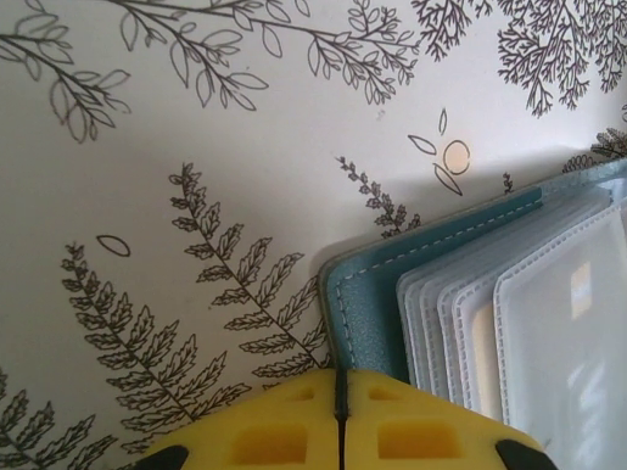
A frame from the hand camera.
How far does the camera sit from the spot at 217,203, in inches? Maybe 3.1 inches.
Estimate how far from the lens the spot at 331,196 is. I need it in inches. Depth: 3.4 inches.
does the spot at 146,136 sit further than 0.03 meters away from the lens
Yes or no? yes
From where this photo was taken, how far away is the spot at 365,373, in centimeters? Approximately 8.6 centimeters.
